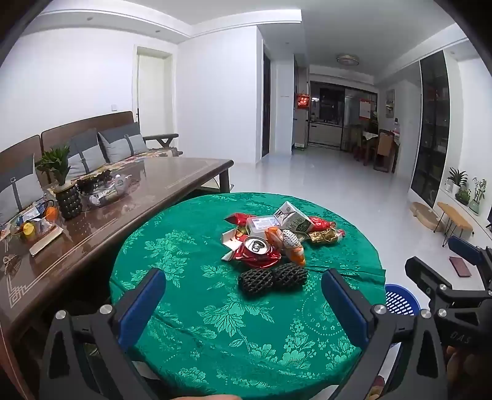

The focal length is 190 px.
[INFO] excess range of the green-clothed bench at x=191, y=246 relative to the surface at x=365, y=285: 14 cm
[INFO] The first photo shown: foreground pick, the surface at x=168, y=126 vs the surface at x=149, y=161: the surface at x=149, y=161
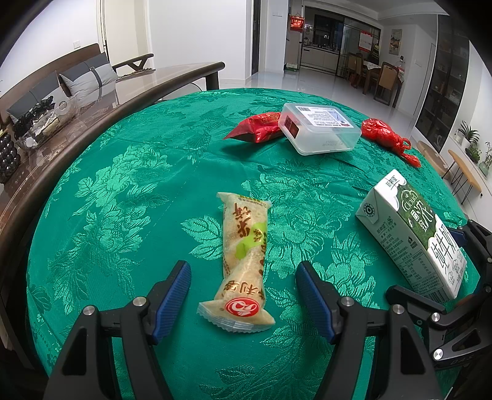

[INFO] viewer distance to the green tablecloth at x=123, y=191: 17 cm
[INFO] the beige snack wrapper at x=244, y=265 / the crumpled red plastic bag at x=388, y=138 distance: 30 cm
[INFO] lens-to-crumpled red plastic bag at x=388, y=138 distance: 22 cm
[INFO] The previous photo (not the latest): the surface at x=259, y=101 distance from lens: 242 cm
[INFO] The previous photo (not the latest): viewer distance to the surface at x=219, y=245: 45 cm
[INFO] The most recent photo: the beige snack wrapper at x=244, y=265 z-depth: 10 cm
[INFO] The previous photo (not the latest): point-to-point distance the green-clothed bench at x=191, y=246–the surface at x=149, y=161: 107 cm
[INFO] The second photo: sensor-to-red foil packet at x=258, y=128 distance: 19 cm
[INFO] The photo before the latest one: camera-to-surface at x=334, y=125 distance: 470 cm
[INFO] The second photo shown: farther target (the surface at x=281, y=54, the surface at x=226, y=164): the surface at x=281, y=54
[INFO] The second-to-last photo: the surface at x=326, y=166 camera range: 298 cm
